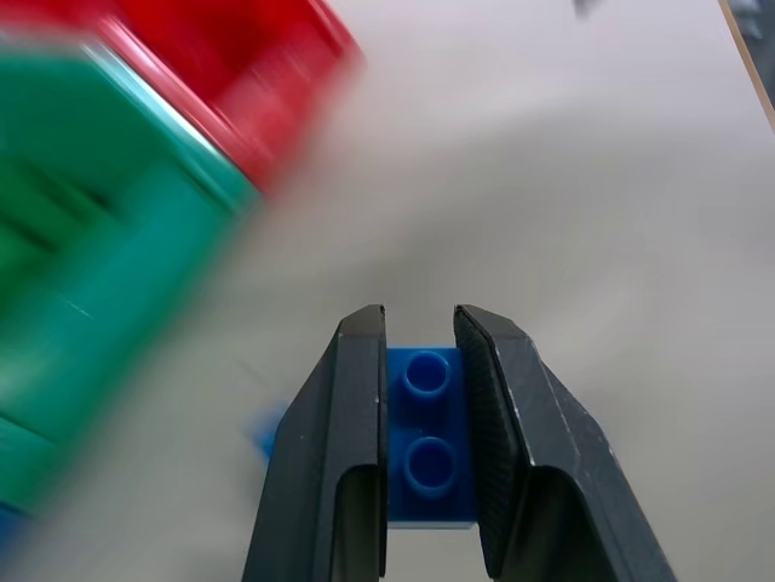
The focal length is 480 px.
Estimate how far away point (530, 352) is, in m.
0.075
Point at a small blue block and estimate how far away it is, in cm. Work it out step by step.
Location: (428, 426)
Edges: (430, 348), (432, 527)
Span in the image = √((432 - 430)² + (527 - 348)²) = 179 px
Actual span ≈ 2.9 cm
Distance = focal length · actual span / span in the image = 480 · 2.9 / 179 = 7.8 cm
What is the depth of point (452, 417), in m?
0.081
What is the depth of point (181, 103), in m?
0.185
